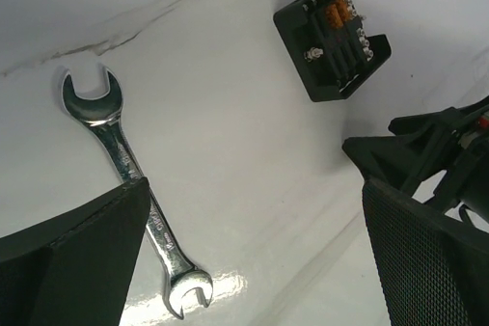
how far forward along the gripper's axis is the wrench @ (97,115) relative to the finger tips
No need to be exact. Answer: It's 7 cm.
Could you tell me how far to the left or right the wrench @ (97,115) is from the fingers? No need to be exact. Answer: It's 8 cm left.
